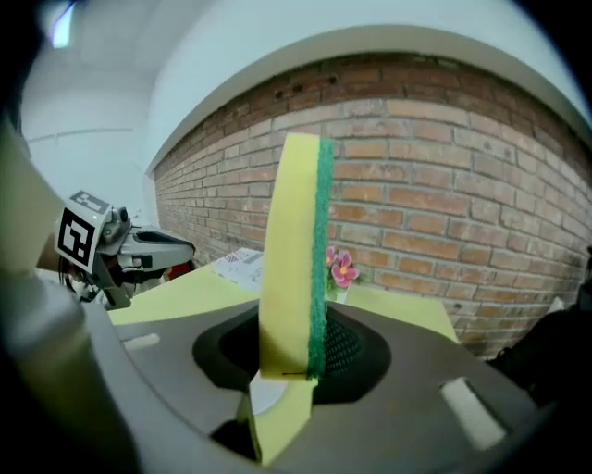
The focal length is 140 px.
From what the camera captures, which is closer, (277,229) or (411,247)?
(277,229)

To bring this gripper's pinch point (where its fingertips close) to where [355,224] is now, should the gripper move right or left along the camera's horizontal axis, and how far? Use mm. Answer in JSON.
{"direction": "right", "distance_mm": 174}

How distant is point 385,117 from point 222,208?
74.8 centimetres

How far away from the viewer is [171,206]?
1.118 meters

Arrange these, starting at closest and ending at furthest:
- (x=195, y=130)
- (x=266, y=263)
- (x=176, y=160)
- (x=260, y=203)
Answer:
(x=266, y=263)
(x=260, y=203)
(x=195, y=130)
(x=176, y=160)

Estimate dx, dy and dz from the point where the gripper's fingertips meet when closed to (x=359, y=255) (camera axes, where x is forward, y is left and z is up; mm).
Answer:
(288, -193, -20)

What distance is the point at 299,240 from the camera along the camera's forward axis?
0.076 metres

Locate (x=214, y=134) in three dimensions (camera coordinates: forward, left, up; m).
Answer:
(0.584, 0.433, 0.506)

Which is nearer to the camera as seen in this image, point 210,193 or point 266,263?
point 266,263

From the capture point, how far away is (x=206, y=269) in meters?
0.458

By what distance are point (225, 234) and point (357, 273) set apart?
0.667 meters

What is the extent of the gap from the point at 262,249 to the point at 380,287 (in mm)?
463

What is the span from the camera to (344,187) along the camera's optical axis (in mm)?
373

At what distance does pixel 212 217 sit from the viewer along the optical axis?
72.8cm

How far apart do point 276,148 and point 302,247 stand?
0.480 metres

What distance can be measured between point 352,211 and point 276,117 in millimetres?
417

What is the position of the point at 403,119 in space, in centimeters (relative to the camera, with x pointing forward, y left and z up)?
(24.8, -27.4, 28.6)

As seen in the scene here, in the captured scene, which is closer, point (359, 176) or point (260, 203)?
point (359, 176)

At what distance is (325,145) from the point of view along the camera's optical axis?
96 mm

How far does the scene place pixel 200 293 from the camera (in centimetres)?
34.1

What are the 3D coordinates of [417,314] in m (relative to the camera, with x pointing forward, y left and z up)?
(0.259, -0.307, -0.211)

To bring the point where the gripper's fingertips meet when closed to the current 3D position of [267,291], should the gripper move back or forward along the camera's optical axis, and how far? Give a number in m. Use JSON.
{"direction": "back", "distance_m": 0.037}

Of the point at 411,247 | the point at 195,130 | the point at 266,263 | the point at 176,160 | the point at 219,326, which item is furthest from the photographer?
the point at 176,160

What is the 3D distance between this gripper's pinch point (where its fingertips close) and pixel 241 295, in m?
0.314

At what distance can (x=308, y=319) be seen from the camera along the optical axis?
2.53 inches

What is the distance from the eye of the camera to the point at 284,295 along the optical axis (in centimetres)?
6.9

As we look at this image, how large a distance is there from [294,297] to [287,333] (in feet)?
0.066
